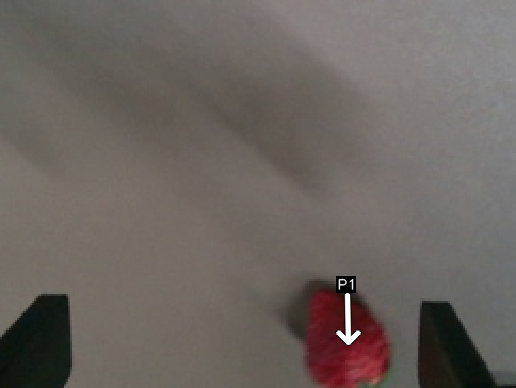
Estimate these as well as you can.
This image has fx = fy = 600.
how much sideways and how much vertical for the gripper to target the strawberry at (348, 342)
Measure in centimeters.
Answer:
right by 3.3 cm and down by 2.4 cm
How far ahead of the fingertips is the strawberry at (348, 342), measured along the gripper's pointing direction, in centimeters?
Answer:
approximately 4.2 cm
